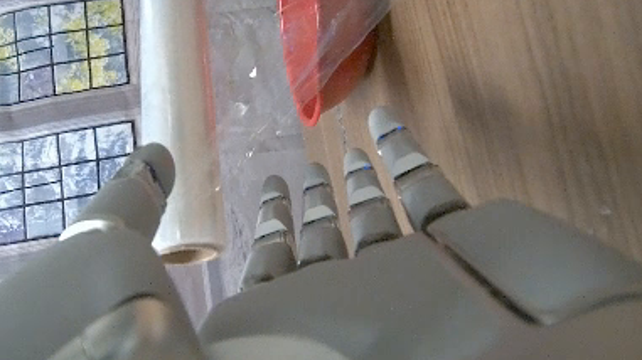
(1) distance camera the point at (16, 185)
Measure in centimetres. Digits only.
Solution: 57.4
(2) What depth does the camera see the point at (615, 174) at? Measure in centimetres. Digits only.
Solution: 13.6
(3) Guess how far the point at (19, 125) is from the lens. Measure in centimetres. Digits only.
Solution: 58.6
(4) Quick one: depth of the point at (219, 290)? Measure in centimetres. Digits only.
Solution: 61.9
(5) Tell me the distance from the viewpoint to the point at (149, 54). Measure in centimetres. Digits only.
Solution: 21.5
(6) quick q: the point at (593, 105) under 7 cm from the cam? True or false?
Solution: False.
